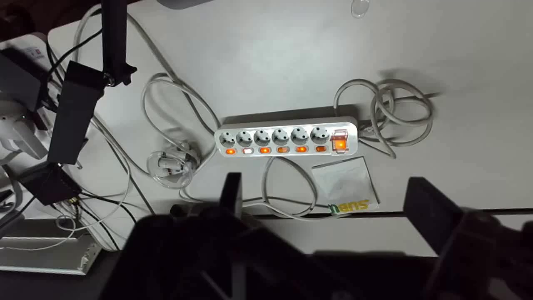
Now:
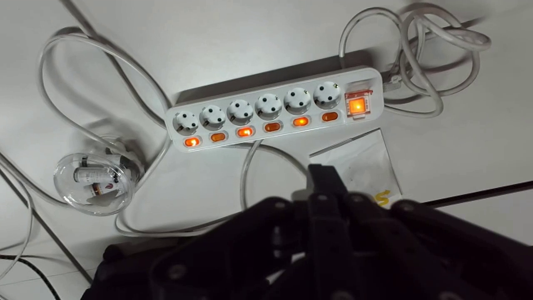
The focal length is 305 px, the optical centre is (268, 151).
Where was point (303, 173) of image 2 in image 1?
[306, 179]
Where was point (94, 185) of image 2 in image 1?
[169, 169]
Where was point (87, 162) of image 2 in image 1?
[166, 155]
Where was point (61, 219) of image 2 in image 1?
[146, 183]
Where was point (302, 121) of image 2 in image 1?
[302, 148]
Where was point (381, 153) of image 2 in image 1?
[363, 174]
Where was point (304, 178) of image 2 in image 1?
[307, 182]
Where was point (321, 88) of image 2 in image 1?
[317, 128]
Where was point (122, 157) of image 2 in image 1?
[187, 154]
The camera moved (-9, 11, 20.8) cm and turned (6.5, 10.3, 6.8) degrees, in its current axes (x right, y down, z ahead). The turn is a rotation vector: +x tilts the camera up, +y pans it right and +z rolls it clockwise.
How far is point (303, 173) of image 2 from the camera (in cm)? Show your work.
Same point in image 1: (306, 179)
Lens distortion: small
Corrected for the turn = (306, 179) rotated by (-6.5, -10.3, -6.8) degrees = (256, 213)
Shift in x = 256 - 303 = -47 px
Pixels from centre = 256 - 268 = -12 px
Depth = (focal length · move right - pixels from centre · move ahead) / shift = (305 · (-9) - (-12) · 20.8) / (-47) = (-2745 - (-249.6)) / (-47) = -2495.4 / (-47) = 53.1 cm
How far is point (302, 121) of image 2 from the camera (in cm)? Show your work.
Same point in image 1: (302, 148)
Lens distortion: small
Corrected for the turn = (302, 148) rotated by (-6.5, -10.3, -6.8) degrees = (249, 182)
Shift in y = 182 - 121 = 61 px
Pixels from centre = 182 - 151 = 31 px
Depth = (focal length · move down - pixels from centre · move ahead) / shift = (305 · 11 - 31 · 20.8) / 61 = (3355 - 644.8) / 61 = 2710.2 / 61 = 44.4 cm
